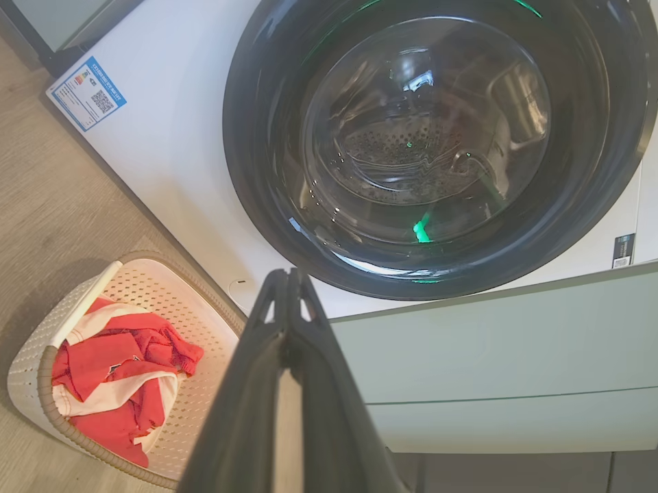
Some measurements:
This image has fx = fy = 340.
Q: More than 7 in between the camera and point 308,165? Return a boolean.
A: True
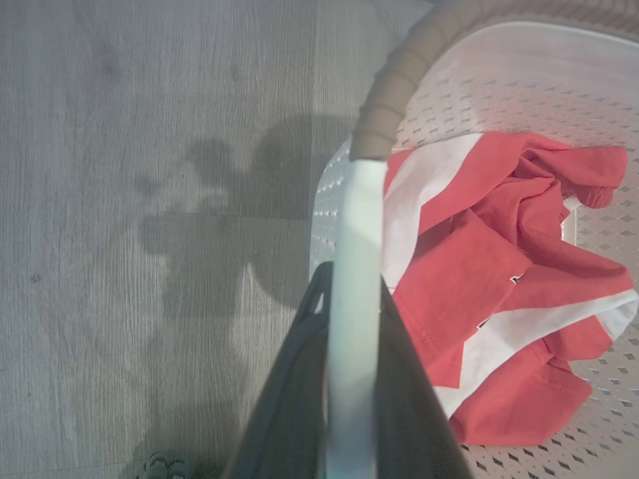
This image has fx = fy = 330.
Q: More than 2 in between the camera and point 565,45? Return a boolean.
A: True
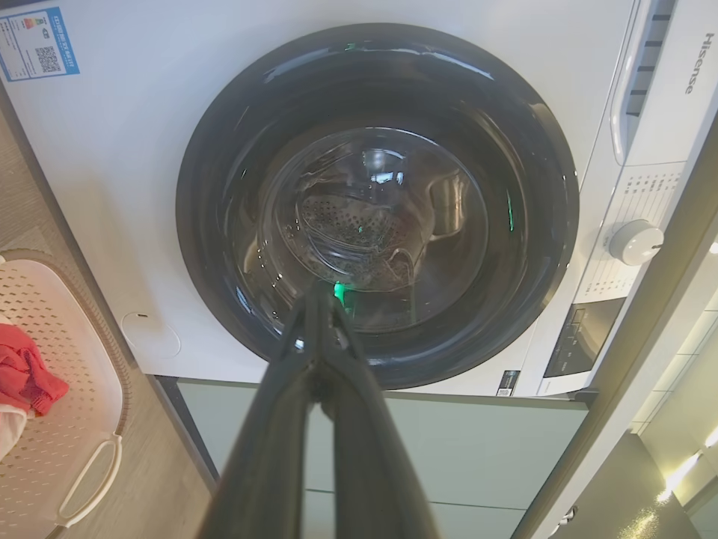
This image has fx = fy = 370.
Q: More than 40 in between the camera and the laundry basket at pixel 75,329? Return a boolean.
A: False
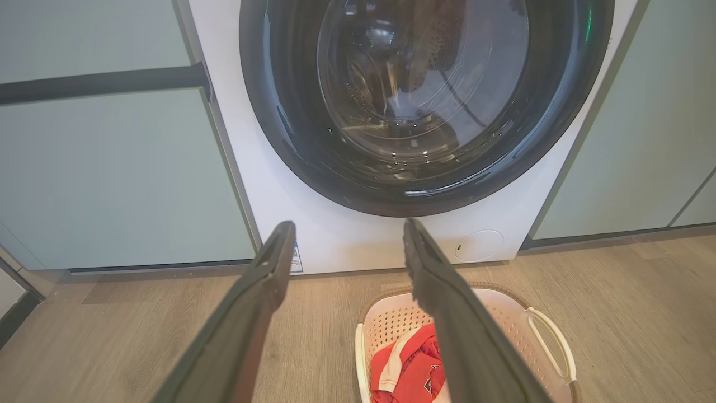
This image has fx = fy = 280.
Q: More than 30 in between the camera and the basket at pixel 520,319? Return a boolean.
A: False
